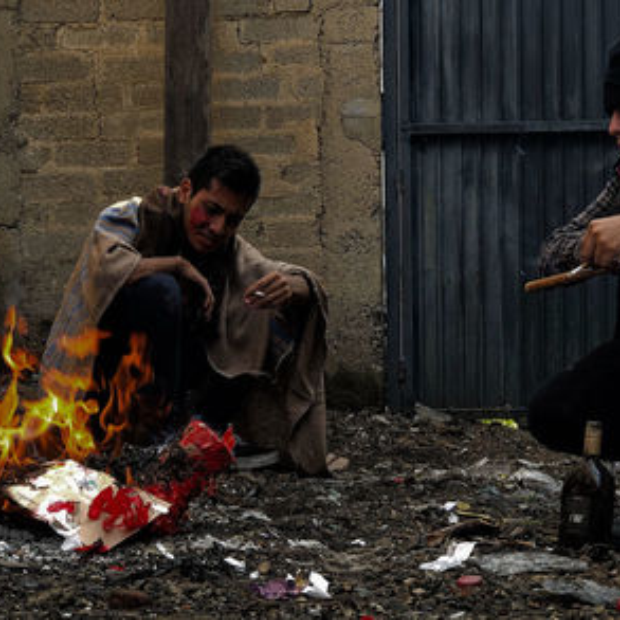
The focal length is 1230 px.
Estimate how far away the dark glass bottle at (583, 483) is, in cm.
352.1
